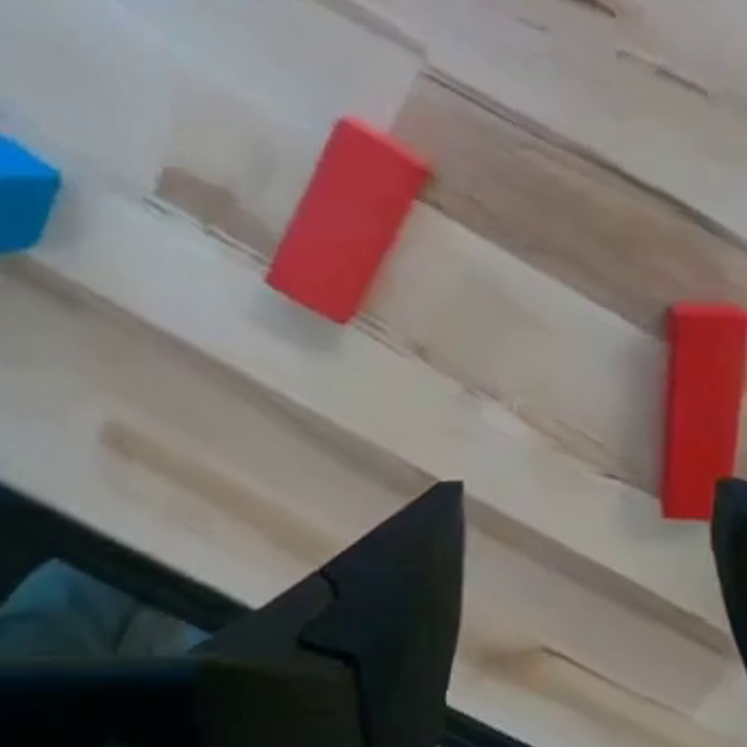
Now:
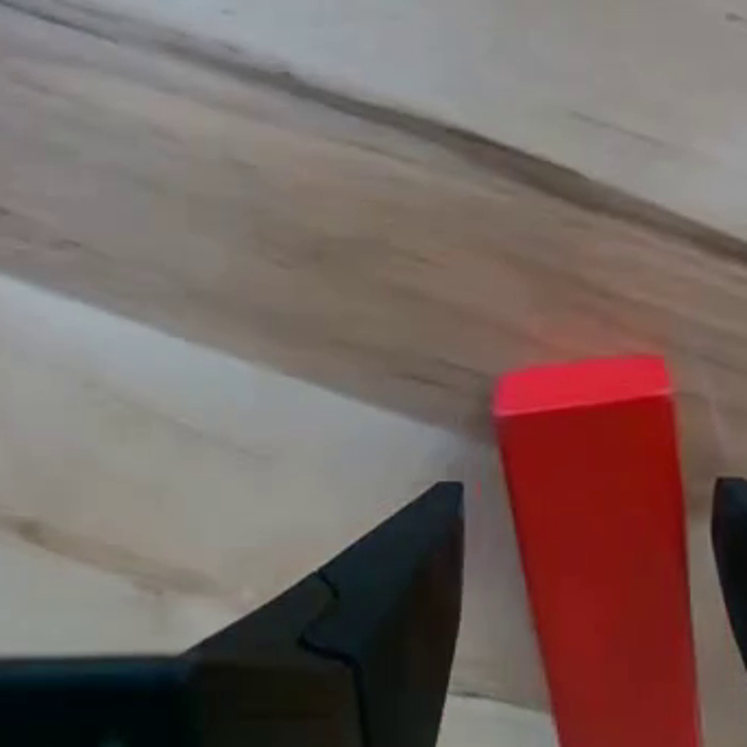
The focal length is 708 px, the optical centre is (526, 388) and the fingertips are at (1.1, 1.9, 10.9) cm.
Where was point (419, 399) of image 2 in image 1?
[630, 311]
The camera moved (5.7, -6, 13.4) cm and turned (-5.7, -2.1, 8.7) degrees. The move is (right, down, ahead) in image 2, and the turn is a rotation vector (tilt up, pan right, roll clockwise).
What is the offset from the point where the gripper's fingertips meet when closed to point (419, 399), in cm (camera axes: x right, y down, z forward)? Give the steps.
In image 1: (630, 311)
Lens distortion: small
Without the rotation = (630, 311) rotated by (5.7, 2.1, -8.7) degrees = (640, 221)
Shift in x = 640 - 419 = 221 px
Pixels from centre = 640 - 526 = 114 px
Depth = (focal length * move right - pixels from centre * move ahead) / shift = (708 * 5.7 - 114 * 13.4) / 221 = (4035.6 - 1527.6) / 221 = 2508 / 221 = 11.3 cm
Right of the camera = (x - centre x) * depth / focal length = (419 - 526) * 11.3 / 708 = -1.7 cm
Down from the camera = (y - centre y) * depth / focal length = (399 - 388) * 11.3 / 708 = 0.2 cm
From the fingertips = (right, down, depth) - fingertips = (-1.7, 0.2, 11.3) - (1.1, 1.9, 10.9) = (-2.8, -1.7, 0.4) cm
Between the fingers? maybe
